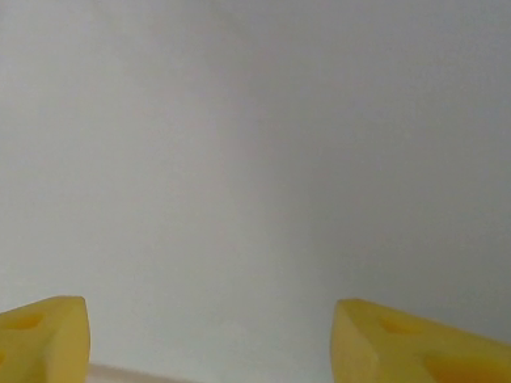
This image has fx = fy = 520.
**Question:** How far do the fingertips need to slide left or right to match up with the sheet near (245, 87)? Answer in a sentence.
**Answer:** The arm's lateral step to align the jaws with the sheet near (245, 87) is 1.1 centimetres right.

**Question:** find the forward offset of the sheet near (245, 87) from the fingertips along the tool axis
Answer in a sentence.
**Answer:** The approach depth from the fingertips to the sheet near (245, 87) is about 8.5 centimetres.

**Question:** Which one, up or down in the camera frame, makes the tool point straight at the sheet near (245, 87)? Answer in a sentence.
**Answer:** Per the wrist feed, pointing the jaws at the sheet near (245, 87) needs a move up.

